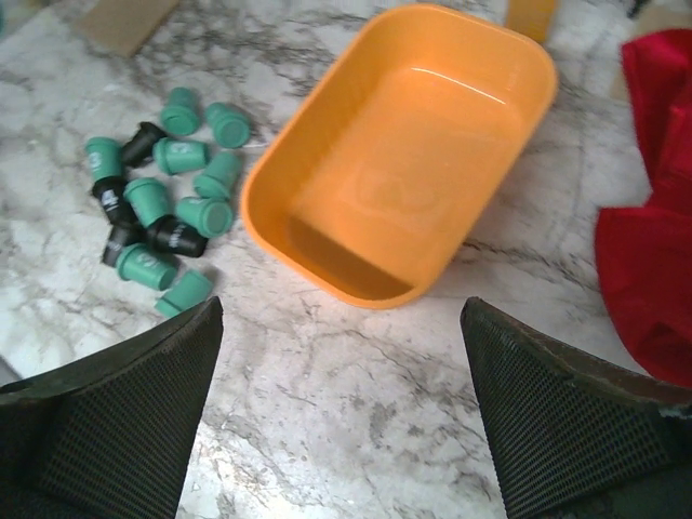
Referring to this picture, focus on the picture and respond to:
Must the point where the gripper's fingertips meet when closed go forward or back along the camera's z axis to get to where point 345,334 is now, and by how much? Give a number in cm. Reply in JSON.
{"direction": "forward", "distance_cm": 19.2}

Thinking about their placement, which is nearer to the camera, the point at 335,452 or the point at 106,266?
the point at 335,452

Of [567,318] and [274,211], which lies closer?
[567,318]

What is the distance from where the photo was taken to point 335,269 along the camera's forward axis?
1.166ft

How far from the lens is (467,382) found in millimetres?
313

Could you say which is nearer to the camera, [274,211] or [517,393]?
[517,393]

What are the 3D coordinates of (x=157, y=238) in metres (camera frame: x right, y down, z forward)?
(-0.166, -0.021, 0.368)

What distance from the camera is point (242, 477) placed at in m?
0.322

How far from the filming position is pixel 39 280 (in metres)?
0.414

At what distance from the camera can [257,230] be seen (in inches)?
12.39

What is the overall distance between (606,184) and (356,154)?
0.685ft

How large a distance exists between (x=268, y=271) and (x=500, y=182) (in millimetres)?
201

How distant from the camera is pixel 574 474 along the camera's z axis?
0.253 ft

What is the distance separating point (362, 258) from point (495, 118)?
6.72 inches

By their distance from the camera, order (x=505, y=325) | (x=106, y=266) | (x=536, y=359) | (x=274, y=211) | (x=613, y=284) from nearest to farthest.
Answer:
(x=536, y=359) < (x=505, y=325) < (x=613, y=284) < (x=274, y=211) < (x=106, y=266)

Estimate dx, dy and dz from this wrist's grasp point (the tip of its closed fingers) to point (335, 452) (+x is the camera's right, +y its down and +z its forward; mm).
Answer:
(-4, 124, 167)

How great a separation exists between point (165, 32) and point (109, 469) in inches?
21.12

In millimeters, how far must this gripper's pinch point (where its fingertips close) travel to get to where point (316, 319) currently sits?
204

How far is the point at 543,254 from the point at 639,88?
16.5cm

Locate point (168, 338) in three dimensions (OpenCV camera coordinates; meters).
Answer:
(-0.045, 0.019, 0.105)

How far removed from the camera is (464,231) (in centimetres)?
28.0

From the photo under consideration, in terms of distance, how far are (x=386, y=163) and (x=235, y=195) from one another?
145 millimetres

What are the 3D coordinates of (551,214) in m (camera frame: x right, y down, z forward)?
(0.163, -0.038, 0.339)

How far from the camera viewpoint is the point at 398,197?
36.6 cm

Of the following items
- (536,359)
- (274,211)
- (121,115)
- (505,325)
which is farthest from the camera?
(121,115)

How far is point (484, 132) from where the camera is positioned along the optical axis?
1.208ft

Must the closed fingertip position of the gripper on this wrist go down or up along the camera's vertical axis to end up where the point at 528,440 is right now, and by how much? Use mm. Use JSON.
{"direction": "down", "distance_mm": 23}
